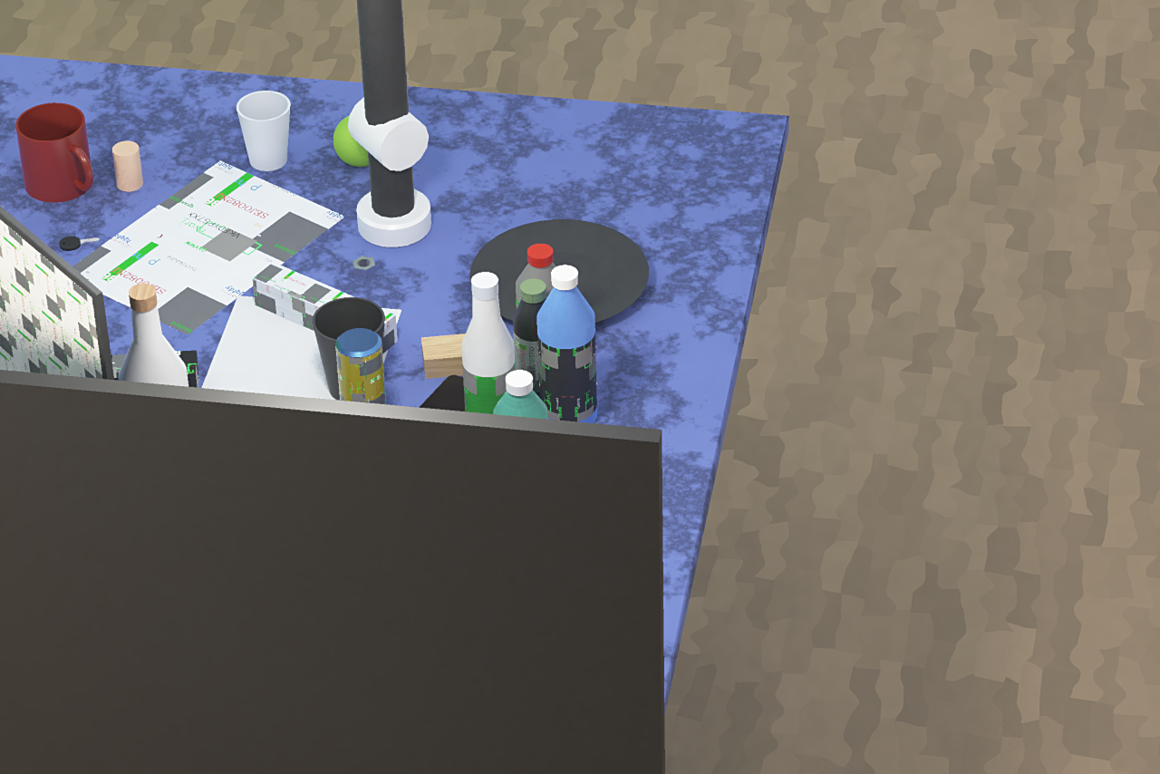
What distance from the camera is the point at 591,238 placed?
14.515 feet

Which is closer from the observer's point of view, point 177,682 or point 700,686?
point 177,682

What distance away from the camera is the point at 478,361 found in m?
4.04

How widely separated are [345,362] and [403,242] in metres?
0.40

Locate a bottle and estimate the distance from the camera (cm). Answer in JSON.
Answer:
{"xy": [486, 348], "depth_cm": 403.3}

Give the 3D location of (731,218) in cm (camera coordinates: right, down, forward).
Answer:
(19.1, -21.1, 447.2)

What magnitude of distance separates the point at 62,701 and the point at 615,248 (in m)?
0.97

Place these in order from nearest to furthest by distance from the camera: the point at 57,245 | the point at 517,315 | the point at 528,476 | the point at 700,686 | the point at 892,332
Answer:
the point at 528,476, the point at 517,315, the point at 57,245, the point at 700,686, the point at 892,332

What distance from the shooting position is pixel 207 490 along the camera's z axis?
361.0 cm

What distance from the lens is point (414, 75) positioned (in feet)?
19.71

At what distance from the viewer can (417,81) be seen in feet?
19.66

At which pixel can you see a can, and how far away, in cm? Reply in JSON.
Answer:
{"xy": [361, 366], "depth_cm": 407.0}

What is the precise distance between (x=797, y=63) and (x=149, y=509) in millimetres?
2591

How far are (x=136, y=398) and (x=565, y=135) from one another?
1.20 metres

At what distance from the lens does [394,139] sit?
4.34 meters

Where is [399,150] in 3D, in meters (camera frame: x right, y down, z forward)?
(-0.221, -0.289, 4.355)

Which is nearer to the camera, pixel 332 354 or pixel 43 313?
pixel 43 313

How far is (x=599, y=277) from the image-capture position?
4.38m

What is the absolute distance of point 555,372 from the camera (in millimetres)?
4098
